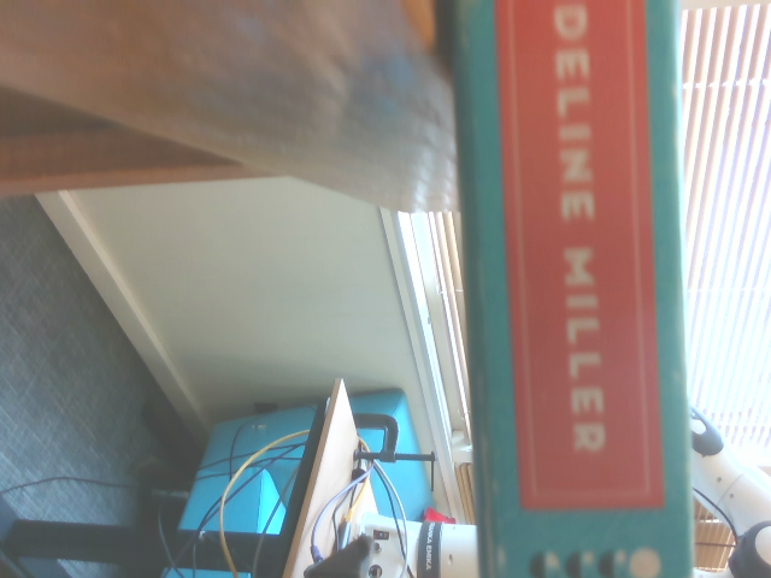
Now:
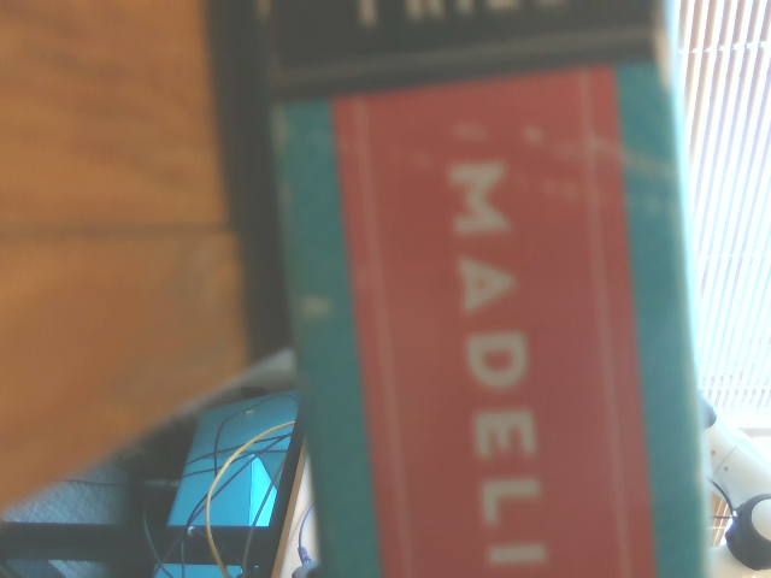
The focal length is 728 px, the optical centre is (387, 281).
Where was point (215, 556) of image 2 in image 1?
[226, 558]
